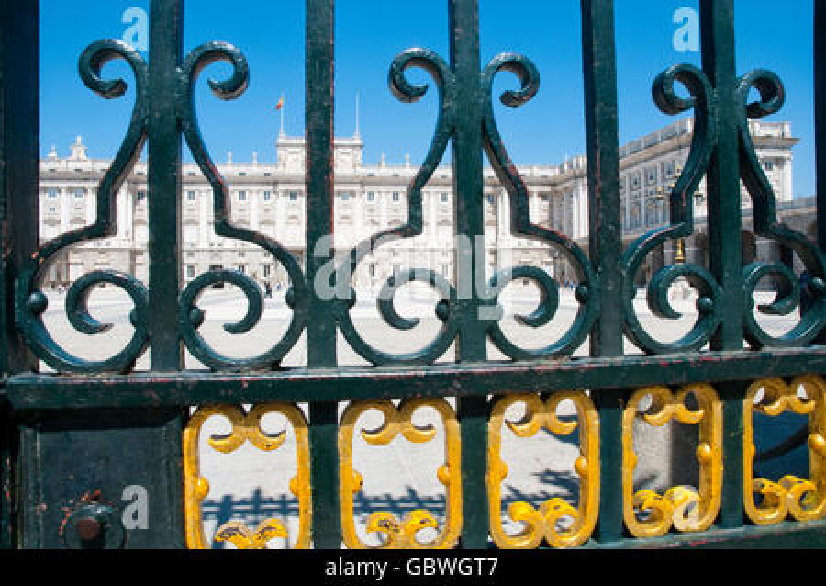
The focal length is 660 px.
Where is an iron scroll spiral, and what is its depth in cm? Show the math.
Pixel: (92, 232)
Endpoints: (70, 371), (125, 45)
Size in pixels = √((125 - 70)² + (371 - 45)²) = 331 px
True size ≈ 36.0 cm
Distance from the camera = focal length · true size / size in pixels = 660 · 36.0 / 331 = 71.8 cm
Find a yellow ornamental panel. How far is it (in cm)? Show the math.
Pixel: (555, 506)
Endpoints: (538, 546), (551, 395)
Size in pixels = √((551 - 538)² + (546 - 395)²) = 152 px
True size ≈ 17.4 cm
Distance from the camera = focal length · true size / size in pixels = 660 · 17.4 / 152 = 75.6 cm
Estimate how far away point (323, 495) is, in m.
0.734
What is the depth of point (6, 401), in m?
0.694
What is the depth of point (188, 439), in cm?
72.4
